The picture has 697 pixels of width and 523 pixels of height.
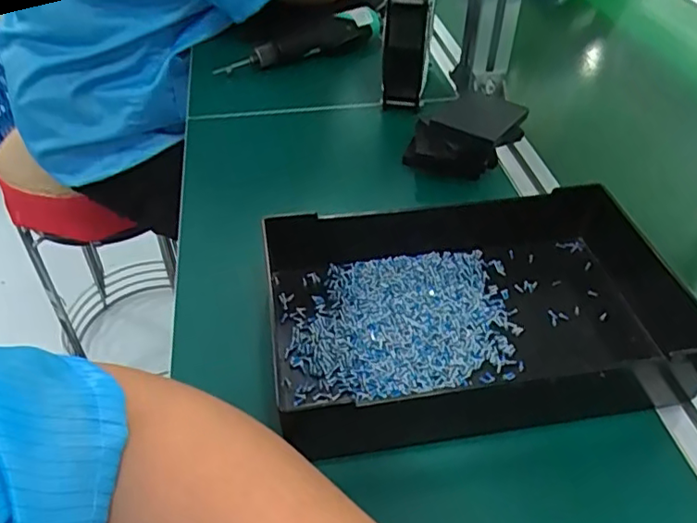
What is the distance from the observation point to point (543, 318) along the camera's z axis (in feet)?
1.335

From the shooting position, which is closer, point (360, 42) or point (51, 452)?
point (51, 452)

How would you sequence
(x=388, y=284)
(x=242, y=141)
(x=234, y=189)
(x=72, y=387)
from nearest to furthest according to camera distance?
(x=72, y=387) < (x=388, y=284) < (x=242, y=141) < (x=234, y=189)

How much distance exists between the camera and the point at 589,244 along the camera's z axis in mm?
465

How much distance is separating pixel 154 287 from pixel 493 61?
104.1cm

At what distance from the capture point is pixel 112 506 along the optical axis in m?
0.249

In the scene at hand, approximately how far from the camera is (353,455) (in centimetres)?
33.8

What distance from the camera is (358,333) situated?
395 millimetres

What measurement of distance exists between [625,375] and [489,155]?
0.765 feet

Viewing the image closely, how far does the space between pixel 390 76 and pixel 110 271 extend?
937 millimetres

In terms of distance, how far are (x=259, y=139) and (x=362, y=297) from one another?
39.8cm

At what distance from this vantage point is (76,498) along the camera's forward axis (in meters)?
0.230

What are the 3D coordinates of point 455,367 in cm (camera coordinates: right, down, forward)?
(6.9, 6.8, 37.8)

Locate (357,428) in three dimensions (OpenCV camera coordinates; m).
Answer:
(0.005, 0.091, 0.320)

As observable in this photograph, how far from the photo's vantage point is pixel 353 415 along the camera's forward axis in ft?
1.013

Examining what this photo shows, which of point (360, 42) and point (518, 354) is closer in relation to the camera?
point (518, 354)

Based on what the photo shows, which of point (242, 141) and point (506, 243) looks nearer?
point (506, 243)

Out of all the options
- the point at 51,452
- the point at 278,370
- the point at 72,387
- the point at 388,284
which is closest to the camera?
the point at 51,452

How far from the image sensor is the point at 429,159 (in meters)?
0.556

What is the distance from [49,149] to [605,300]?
2.385 feet

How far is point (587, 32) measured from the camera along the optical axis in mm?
1475

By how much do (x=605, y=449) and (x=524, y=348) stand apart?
3.05 inches

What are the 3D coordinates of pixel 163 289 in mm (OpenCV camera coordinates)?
(-448, 67, 1428)
